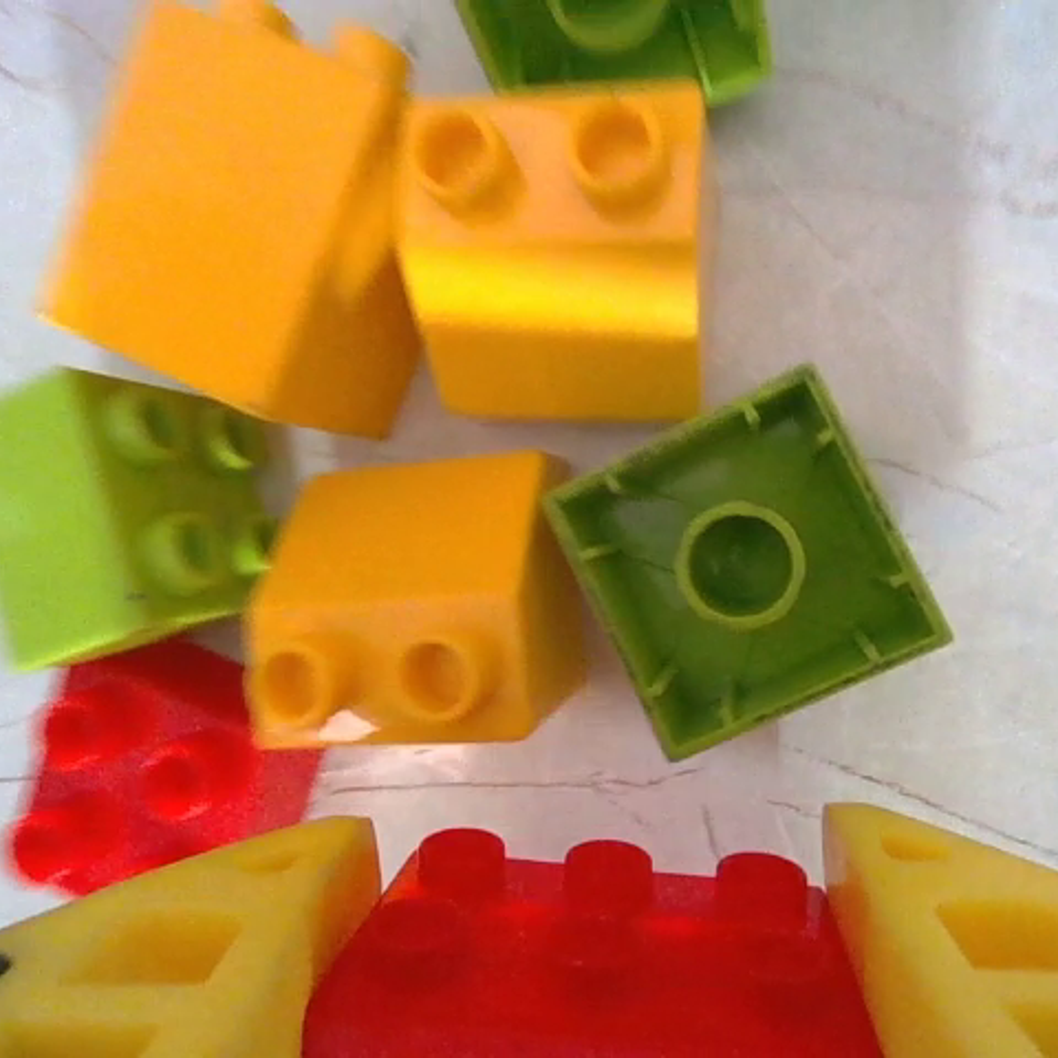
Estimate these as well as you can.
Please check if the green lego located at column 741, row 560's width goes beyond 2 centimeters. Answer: Yep
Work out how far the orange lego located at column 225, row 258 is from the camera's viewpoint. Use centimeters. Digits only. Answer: 9.3
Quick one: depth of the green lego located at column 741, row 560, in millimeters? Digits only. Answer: 92
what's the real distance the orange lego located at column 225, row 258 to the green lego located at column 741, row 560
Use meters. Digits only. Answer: 0.064
